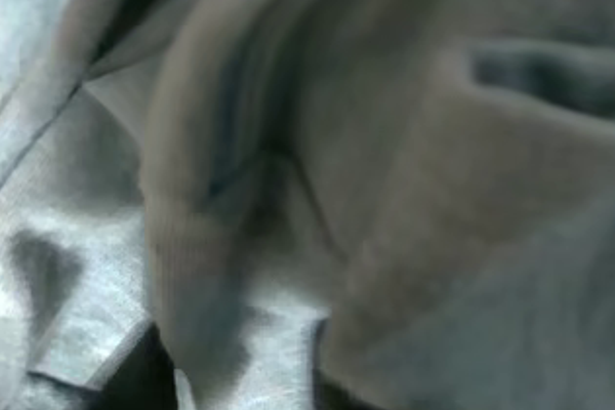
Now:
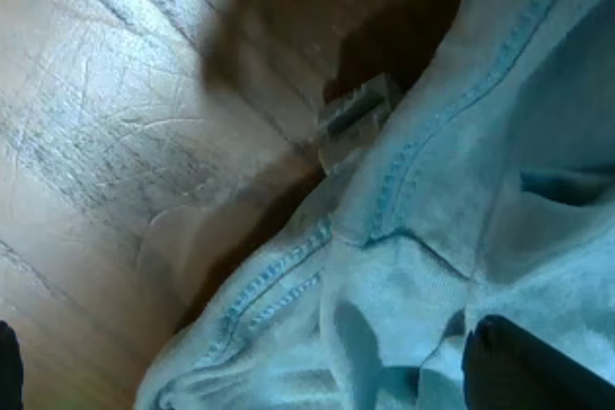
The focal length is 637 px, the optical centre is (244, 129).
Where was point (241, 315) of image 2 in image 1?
out of view
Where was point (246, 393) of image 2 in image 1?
out of view
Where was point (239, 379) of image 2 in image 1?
out of view
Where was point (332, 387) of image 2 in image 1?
out of view
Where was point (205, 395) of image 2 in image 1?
out of view
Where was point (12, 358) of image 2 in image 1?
on the gripper
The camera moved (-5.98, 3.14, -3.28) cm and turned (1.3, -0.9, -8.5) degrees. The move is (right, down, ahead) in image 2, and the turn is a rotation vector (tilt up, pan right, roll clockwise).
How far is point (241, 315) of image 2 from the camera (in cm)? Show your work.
Match in image 1: out of view, so can't triangulate
Depth ≈ 14.9 cm
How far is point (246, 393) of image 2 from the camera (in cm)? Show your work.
Match in image 1: out of view, so can't triangulate
Depth ≈ 16.2 cm
